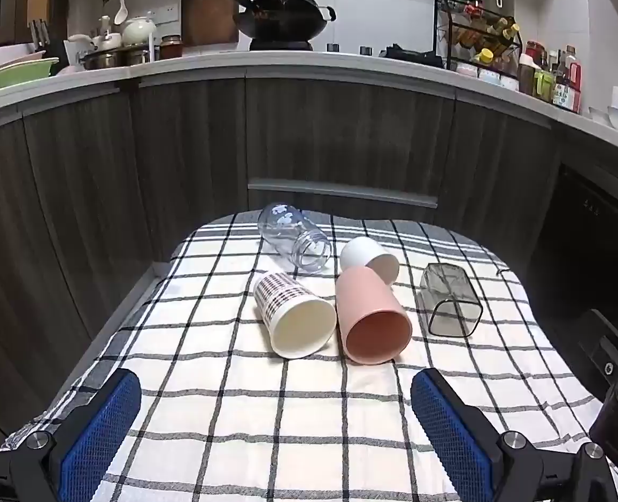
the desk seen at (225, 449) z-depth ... 9.3 inches.
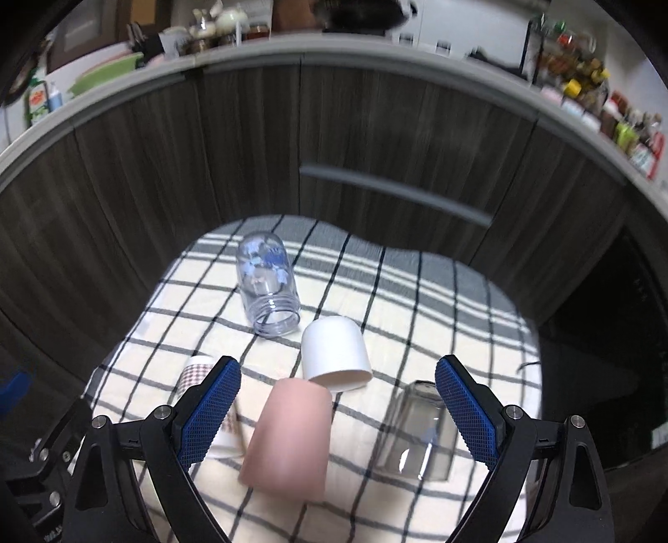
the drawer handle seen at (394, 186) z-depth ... 26.4 inches.
